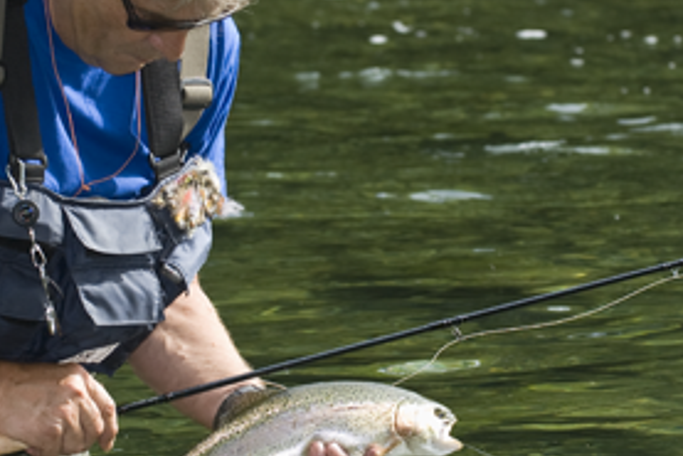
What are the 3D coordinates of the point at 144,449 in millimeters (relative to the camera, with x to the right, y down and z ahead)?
(-442, 497, 11308)

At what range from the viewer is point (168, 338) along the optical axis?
10123mm

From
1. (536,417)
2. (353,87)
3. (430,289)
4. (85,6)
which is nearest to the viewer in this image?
(85,6)

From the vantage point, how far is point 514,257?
14.8 meters

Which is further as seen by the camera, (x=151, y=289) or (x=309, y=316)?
(x=309, y=316)

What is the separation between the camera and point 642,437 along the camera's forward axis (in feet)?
37.1

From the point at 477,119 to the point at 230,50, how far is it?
9595mm

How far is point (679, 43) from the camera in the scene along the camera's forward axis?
21688 mm

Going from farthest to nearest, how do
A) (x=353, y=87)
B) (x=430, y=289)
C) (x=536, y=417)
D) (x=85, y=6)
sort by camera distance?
(x=353, y=87) > (x=430, y=289) > (x=536, y=417) > (x=85, y=6)

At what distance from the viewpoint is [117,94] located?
357 inches

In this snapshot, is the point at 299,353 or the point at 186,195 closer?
the point at 186,195

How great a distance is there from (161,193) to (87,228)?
0.82 feet

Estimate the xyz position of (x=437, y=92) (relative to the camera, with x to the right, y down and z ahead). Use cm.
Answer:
(38, -54, 2002)

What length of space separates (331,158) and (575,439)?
20.8ft

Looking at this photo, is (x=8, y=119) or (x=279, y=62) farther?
(x=279, y=62)

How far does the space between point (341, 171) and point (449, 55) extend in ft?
14.6

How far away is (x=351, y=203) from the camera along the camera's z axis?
641 inches

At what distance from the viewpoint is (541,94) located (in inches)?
781

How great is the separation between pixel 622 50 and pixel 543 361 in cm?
868

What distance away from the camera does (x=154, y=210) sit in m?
9.14

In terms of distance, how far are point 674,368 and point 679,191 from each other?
382 cm

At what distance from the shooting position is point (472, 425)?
11.6 metres

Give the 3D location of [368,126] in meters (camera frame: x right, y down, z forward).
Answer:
(0.10, -0.37, 18.65)
